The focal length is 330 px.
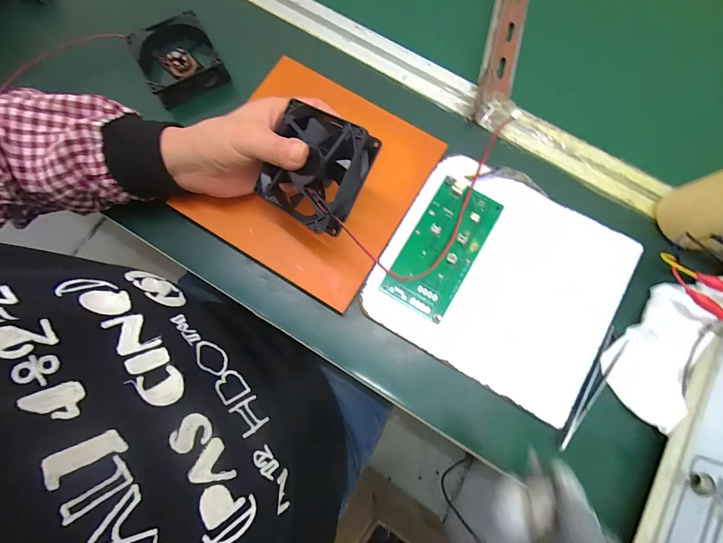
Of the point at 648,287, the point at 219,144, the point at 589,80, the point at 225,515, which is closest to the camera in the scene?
the point at 225,515

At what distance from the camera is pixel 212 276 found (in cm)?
32.4

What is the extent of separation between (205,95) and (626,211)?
0.473 metres

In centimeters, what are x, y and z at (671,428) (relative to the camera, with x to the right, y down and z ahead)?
(26.8, 13.5, 28.5)

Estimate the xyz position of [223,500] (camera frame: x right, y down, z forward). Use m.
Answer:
(-0.077, 0.128, 0.185)

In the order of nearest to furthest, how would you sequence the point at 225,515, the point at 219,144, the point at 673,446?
1. the point at 225,515
2. the point at 219,144
3. the point at 673,446

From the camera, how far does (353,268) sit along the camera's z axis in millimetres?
302

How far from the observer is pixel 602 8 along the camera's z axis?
0.501 meters

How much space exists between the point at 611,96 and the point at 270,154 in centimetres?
65.9

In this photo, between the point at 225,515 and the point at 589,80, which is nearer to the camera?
the point at 225,515

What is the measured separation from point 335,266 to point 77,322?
7.28 inches

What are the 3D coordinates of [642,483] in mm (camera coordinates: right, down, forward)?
(243, 183, 285)

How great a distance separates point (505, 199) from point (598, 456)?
26.0 centimetres

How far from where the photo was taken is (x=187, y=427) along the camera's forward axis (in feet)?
0.631

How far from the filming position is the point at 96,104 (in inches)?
10.88

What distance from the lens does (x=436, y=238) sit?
316 millimetres

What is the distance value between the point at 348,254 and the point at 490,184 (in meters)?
0.159

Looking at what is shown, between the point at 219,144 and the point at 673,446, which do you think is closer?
the point at 219,144

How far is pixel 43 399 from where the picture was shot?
0.164 m

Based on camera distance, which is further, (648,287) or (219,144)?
(648,287)

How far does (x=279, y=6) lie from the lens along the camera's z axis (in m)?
0.399

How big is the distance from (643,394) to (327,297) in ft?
0.978

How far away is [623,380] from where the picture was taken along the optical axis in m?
0.302
